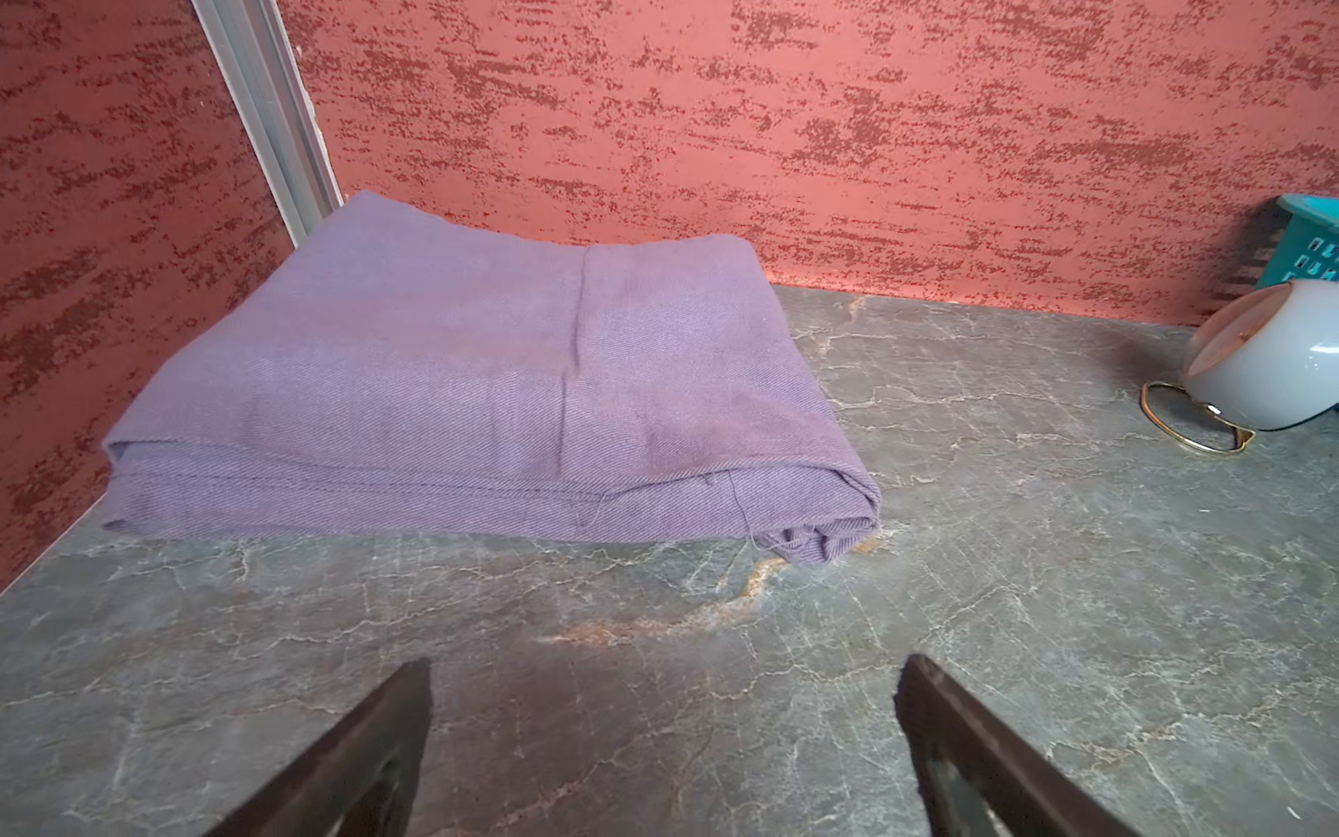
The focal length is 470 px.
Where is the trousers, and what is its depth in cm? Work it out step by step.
Location: (470, 376)
Endpoints: (167, 361), (820, 387)
Size in pixels = sqrt((820 - 167)**2 + (387 - 361)**2) = 654 px
Physical size ~ 32.8 cm
Distance = focal length * physical size / size in pixels = 470 * 32.8 / 654 = 23.6 cm
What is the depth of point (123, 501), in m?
0.186
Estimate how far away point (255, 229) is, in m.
0.363
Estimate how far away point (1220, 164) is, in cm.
37.9
